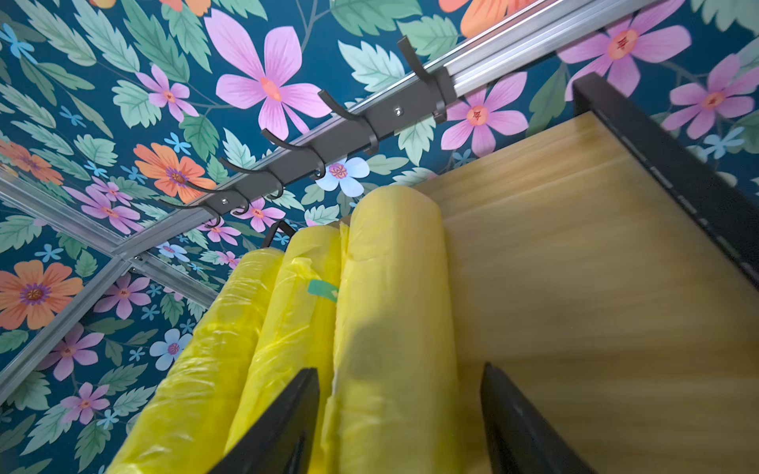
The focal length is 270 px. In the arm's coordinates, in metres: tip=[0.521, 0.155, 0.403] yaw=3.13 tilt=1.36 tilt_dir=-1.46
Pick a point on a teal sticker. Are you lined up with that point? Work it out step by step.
Teal sticker: at (320, 288)
Where the gripper would land if it went straight down: (393, 382)
Error right in the picture ≈ -0.046 m
Error up in the picture ≈ 0.053 m
Picture right, in the arm's axes = (cos(yaw), sin(yaw)) = (cos(3.13), sin(3.13)) = (-1.000, 0.012)
Picture up, in the arm's axes = (-sin(yaw), cos(yaw)) = (-0.012, -1.000)
Move = error right × picture right + error up × picture up = -0.046 × (-1.000, 0.012) + 0.053 × (-0.012, -1.000) = (0.045, -0.054) m
New position = tip + move = (0.521, 0.155) + (0.045, -0.054) = (0.566, 0.101) m
Distance to move = √(0.045² + (-0.054)²) = 0.070 m
Lined up (within 0.02 m)? 0.070 ≥ 0.02, so no
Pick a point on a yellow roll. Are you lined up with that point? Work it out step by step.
Yellow roll: at (178, 437)
Where the gripper would land if it went straight down: (393, 382)
Error right in the picture ≈ -0.111 m
Error up in the picture ≈ -0.005 m
Picture right, in the arm's axes = (cos(yaw), sin(yaw)) = (cos(3.13), sin(3.13)) = (-1.000, 0.012)
Picture up, in the arm's axes = (-sin(yaw), cos(yaw)) = (-0.012, -1.000)
Move = error right × picture right + error up × picture up = -0.111 × (-1.000, 0.012) + (-0.005) × (-0.012, -1.000) = (0.111, 0.004) m
New position = tip + move = (0.521, 0.155) + (0.111, 0.004) = (0.632, 0.159) m
Distance to move = √(0.111² + 0.004²) = 0.111 m
Lined up (within 0.02 m)? 0.111 ≥ 0.02, so no
